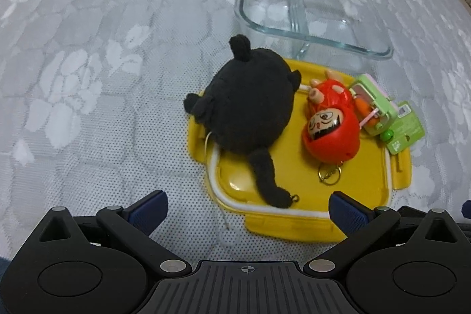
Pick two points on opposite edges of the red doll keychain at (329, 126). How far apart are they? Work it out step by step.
Physical size ≈ 4.9 cm
Opposite edges: (304, 126), (360, 127)
Size in the image = √((360 - 304)² + (127 - 126)²) = 56 px
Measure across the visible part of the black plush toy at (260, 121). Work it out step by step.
Physical size ≈ 7.5 cm
Opposite edges: (228, 150), (296, 90)
Size in the image = √((296 - 228)² + (150 - 90)²) = 91 px
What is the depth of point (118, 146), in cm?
21.0
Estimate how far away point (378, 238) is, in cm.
7.2
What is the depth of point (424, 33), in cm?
39.7
